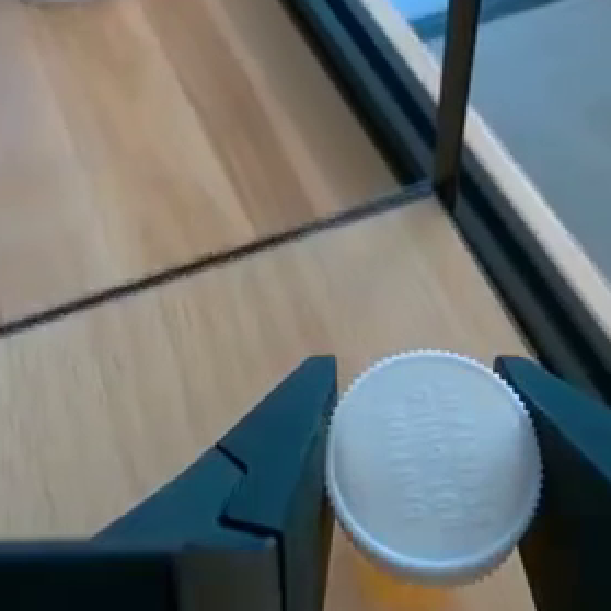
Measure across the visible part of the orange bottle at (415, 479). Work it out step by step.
Actual span ≈ 2.6 cm
Edge pixels: (336, 517), (532, 425)
Span in the image = √((532 - 336)² + (517 - 425)²) = 217 px
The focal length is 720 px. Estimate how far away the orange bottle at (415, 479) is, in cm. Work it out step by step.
Depth = focal length · actual span / span in the image = 720 · 2.6 / 217 = 8.6 cm
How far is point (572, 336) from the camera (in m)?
0.167
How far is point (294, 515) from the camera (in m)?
0.064
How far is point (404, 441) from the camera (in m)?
0.085
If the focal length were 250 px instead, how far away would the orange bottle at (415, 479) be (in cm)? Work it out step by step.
Depth = focal length · actual span / span in the image = 250 · 2.6 / 217 = 3.0 cm
